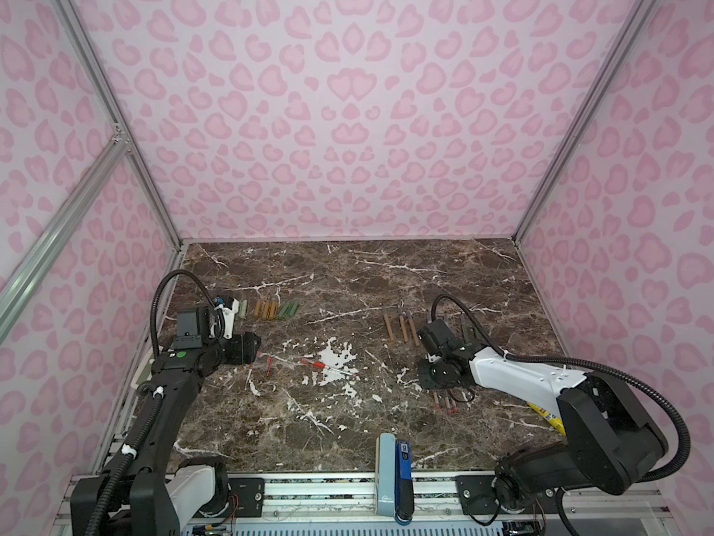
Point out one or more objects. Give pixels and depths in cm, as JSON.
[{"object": "aluminium diagonal frame bar", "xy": [115, 145], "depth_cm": 90.7}]
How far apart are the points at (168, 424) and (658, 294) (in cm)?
97.0
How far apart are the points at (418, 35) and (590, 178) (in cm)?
58.4
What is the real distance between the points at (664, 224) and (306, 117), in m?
0.841
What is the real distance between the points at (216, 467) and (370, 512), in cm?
32.8
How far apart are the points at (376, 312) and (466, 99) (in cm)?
61.1
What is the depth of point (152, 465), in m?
0.428
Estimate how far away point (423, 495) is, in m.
0.764
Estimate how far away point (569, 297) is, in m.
1.035
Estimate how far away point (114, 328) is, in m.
0.951
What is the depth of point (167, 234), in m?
1.208
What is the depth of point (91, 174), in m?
0.827
